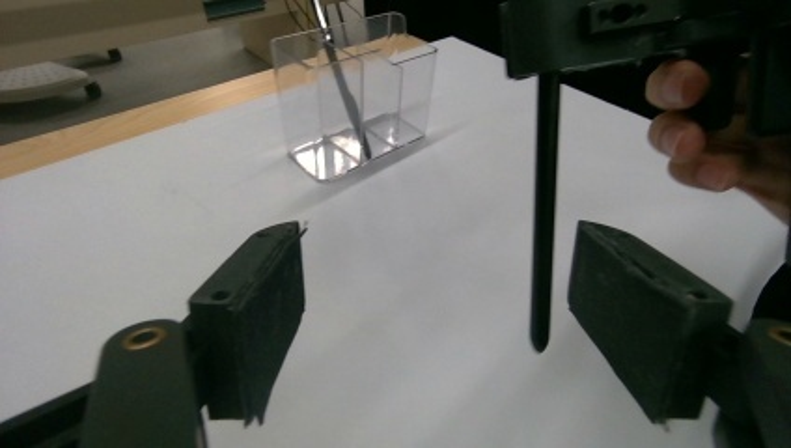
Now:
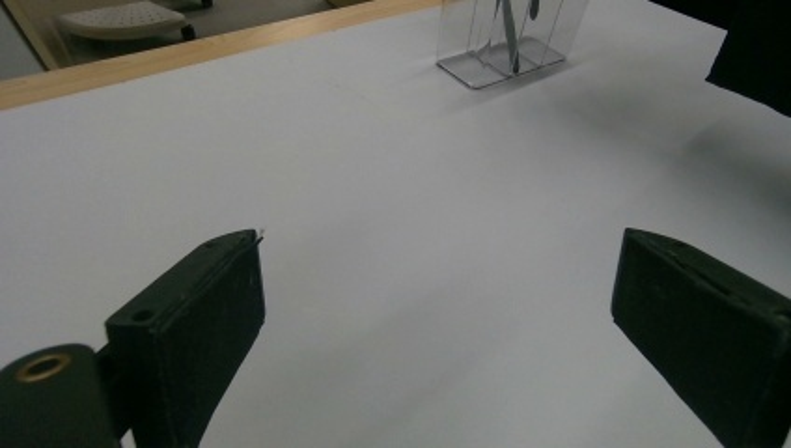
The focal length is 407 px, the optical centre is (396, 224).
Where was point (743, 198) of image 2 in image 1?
hidden
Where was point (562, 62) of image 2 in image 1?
[421, 139]
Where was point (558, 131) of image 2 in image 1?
[406, 224]
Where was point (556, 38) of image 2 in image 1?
[407, 119]
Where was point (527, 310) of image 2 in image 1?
out of view
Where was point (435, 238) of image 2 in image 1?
hidden
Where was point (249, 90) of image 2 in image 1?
[68, 207]
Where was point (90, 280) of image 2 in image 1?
out of view
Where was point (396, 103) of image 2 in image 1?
[235, 208]
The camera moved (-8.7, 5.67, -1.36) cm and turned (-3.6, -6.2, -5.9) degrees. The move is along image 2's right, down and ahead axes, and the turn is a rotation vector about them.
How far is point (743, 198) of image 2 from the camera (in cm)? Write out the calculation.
Match in image 1: hidden, so can't triangulate
Estimated depth: about 27.7 cm
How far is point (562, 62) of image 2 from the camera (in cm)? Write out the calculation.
Match in image 1: (421, 139)
Lens distortion: small
Corrected for the turn = (421, 139) rotated by (3.6, 6.2, 5.9) degrees = (477, 116)
Disparity in x = 477 - 562 = -85 px
Pixels from centre = 477 - 396 = 81 px
Depth = (focal length * move right - pixels from centre * move ahead) / disparity = (407 * (-8.7) - 81 * (-1.36)) / (-85) = (-3540.9 - (-110.16)) / (-85) = -3430.74 / (-85) = 40.4 cm
